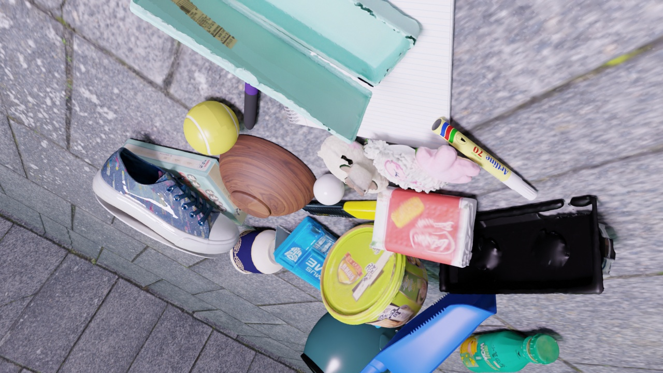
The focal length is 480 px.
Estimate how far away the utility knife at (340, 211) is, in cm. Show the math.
Edges: (303, 207), (375, 213)
Actual size across the line of sight ≈ 10.2 cm
Apparent size = sqrt((375 - 303)^2 + (213 - 207)^2) = 72 px
Distance = focal length * actual size / apparent size = 480 * 10.2 / 72 = 68.0 cm
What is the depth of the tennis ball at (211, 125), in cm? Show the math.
Edges: (183, 128), (239, 128)
Actual size across the line of sight ≈ 6.8 cm
Apparent size = 239 - 183 = 56 px
Distance = focal length * actual size / apparent size = 480 * 6.8 / 56 = 58.3 cm
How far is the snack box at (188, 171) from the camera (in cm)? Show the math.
Edges: (126, 139), (245, 220)
Actual size across the line of sight ≈ 24.3 cm
Apparent size = sqrt((245 - 126)^2 + (220 - 139)^2) = 144 px
Distance = focal length * actual size / apparent size = 480 * 24.3 / 144 = 81.0 cm
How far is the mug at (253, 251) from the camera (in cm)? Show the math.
Edges: (233, 266), (282, 267)
Actual size across the line of sight ≈ 9.3 cm
Apparent size = sqrt((282 - 233)^2 + (267 - 266)^2) = 49 px
Distance = focal length * actual size / apparent size = 480 * 9.3 / 49 = 91.1 cm
